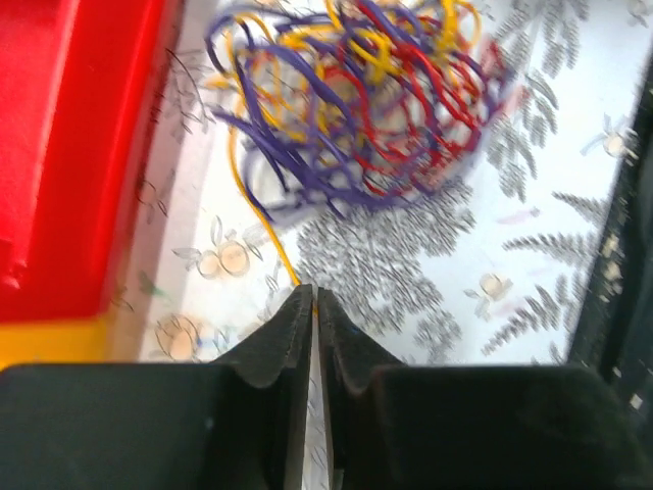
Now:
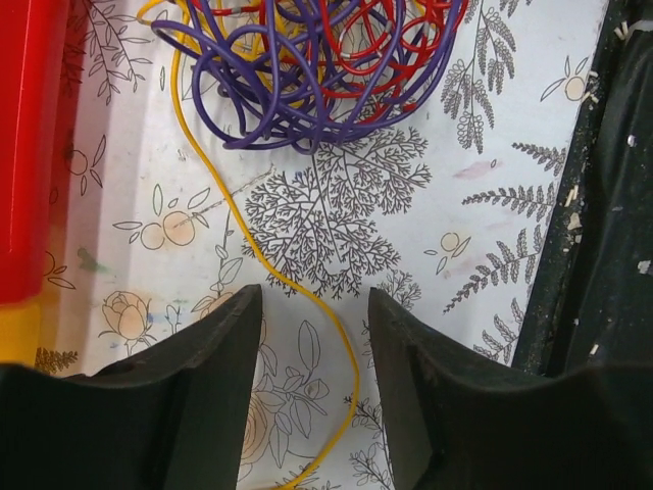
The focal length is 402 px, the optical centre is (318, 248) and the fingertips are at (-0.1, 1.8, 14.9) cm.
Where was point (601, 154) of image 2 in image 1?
[640, 208]
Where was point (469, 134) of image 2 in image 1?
[513, 184]
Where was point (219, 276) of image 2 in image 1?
[267, 305]
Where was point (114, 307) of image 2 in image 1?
[167, 330]
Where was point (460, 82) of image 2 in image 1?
[505, 135]
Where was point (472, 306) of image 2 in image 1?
[511, 349]
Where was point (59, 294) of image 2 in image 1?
[118, 314]
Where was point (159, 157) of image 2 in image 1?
[220, 192]
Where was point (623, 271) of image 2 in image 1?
out of view
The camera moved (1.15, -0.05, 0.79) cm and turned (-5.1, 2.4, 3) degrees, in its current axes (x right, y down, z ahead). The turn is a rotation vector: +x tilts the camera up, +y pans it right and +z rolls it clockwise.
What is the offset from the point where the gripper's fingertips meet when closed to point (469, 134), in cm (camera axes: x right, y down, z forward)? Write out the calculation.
Match in image 1: (513, 184)
Lens distortion: small
With the camera's turn undone = (513, 184) rotated by (5.1, -2.4, -3) degrees = (492, 139)
Shift in x = 492 - 469 = 23 px
Pixels from centre = 492 - 318 = 174 px
Depth = (focal length * move right - pixels from centre * move ahead) / shift = (402 * 1.15 - 174 * 0.79) / 23 = (462.3 - 137.46) / 23 = 324.84 / 23 = 14.1 cm
Right of the camera = (x - centre x) * depth / focal length = (469 - 318) * 14.1 / 402 = 5.3 cm
Down from the camera = (y - centre y) * depth / focal length = (134 - 248) * 14.1 / 402 = -4.0 cm
Offset = (right, down, depth) - fingertips = (5.3, -4.0, 14.1) - (-0.1, 1.8, 14.9) = (5.4, -5.8, -0.8) cm
Would closing now pinch that exact spot? no
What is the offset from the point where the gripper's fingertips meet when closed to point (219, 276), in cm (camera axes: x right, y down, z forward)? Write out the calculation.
Match in image 1: (267, 305)
Lens distortion: small
With the camera's turn undone = (267, 305) rotated by (5.1, -2.4, -3) degrees = (252, 272)
Shift in x = 252 - 219 = 33 px
Pixels from centre = 252 - 318 = -66 px
Depth = (focal length * move right - pixels from centre * move ahead) / shift = (402 * 1.15 - (-66) * 0.79) / 33 = (462.3 - (-52.14)) / 33 = 514.44 / 33 = 15.6 cm
Right of the camera = (x - centre x) * depth / focal length = (219 - 318) * 15.6 / 402 = -3.8 cm
Down from the camera = (y - centre y) * depth / focal length = (276 - 248) * 15.6 / 402 = 1.1 cm
Offset = (right, down, depth) - fingertips = (-3.8, 1.1, 15.6) - (-0.1, 1.8, 14.9) = (-3.7, -0.7, 0.7) cm
Would closing now pinch that exact spot? maybe
